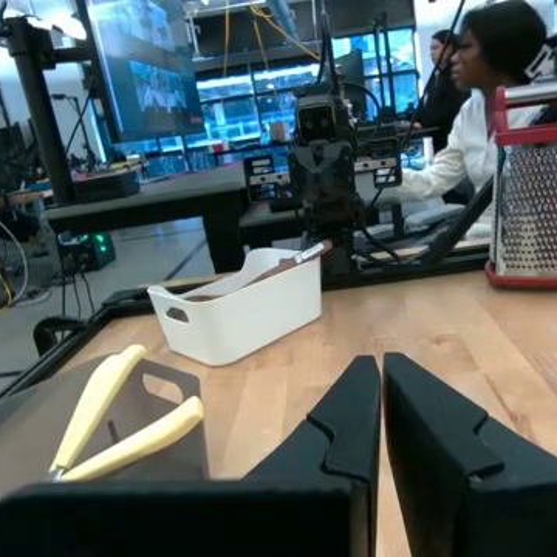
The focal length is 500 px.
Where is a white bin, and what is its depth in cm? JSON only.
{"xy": [239, 322], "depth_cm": 56.4}
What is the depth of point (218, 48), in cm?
422.8
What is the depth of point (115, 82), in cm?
99.3
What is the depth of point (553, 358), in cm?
48.0
